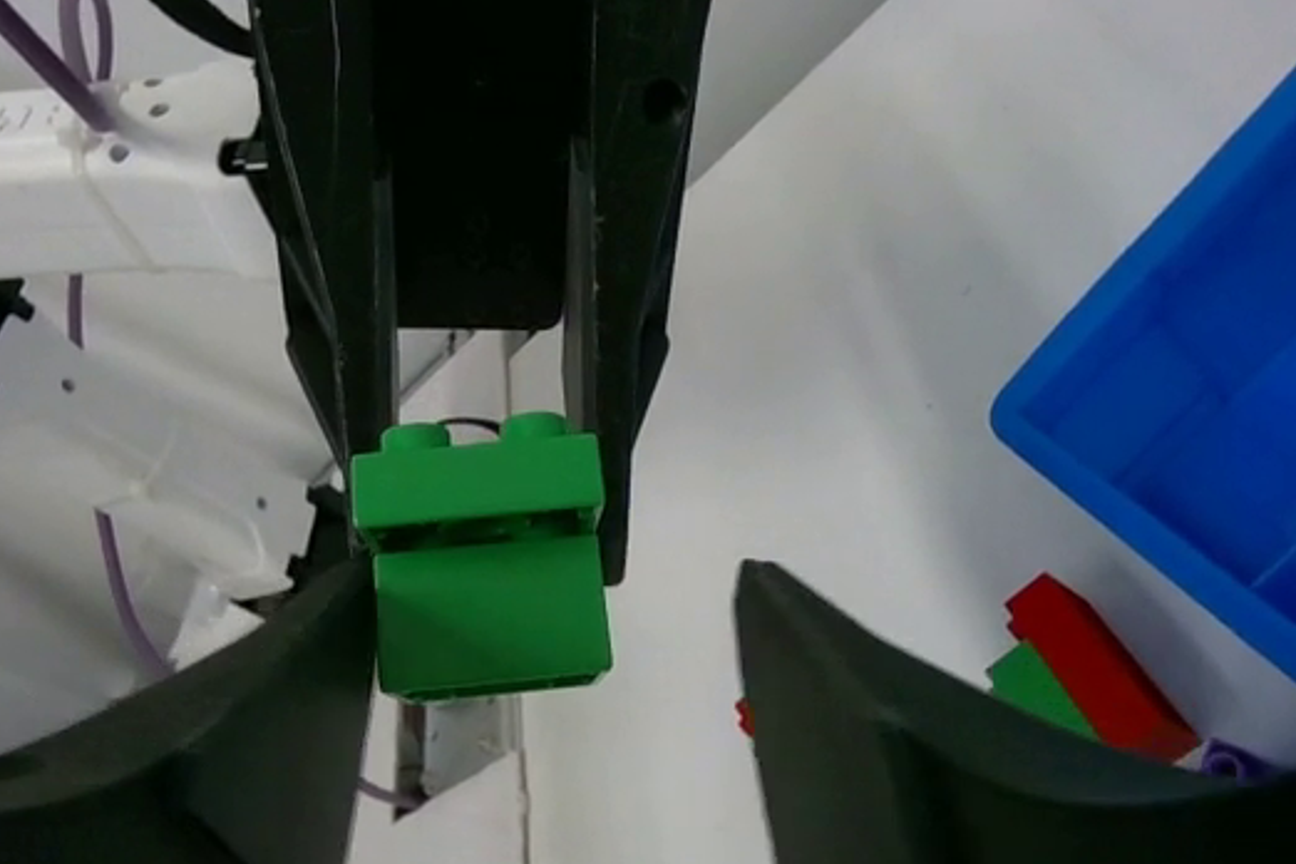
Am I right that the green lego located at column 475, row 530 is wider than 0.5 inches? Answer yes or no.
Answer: Yes
